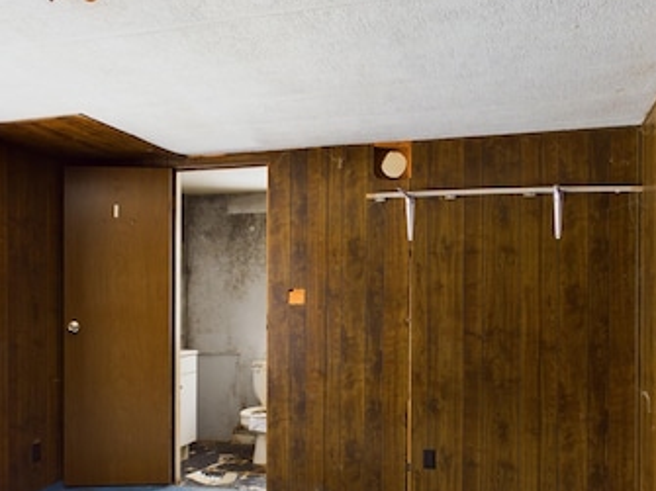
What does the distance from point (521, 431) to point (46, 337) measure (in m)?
3.01

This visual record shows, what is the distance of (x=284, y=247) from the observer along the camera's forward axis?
3.88 meters

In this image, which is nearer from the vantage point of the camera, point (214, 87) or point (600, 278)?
point (214, 87)

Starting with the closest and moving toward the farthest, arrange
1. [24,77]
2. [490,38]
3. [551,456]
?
[490,38], [24,77], [551,456]

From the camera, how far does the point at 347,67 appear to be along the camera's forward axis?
254 centimetres

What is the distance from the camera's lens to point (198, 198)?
5481 mm

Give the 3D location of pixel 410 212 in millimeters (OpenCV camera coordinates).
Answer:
(475, -180, 3559)

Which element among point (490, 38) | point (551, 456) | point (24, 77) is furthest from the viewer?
point (551, 456)

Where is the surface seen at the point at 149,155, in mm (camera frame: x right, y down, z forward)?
(-1166, -574, 4073)

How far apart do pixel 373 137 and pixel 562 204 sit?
1.13 m

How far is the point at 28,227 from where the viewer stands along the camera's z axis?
3.85m

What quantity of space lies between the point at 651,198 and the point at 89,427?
3.59 meters

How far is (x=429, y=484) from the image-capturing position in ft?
11.3

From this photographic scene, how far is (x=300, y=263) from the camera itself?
3.84 m

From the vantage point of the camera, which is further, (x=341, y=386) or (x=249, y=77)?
(x=341, y=386)

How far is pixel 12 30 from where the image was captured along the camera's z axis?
7.19 ft

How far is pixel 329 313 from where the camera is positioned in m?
3.75

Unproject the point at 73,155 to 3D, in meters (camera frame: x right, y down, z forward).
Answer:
(-1.67, -0.58, 4.09)

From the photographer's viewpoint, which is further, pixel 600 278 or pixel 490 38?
pixel 600 278

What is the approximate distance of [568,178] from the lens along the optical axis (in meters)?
3.41

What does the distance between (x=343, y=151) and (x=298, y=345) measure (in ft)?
4.05

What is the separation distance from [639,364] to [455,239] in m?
1.18

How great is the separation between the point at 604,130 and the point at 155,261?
279 centimetres
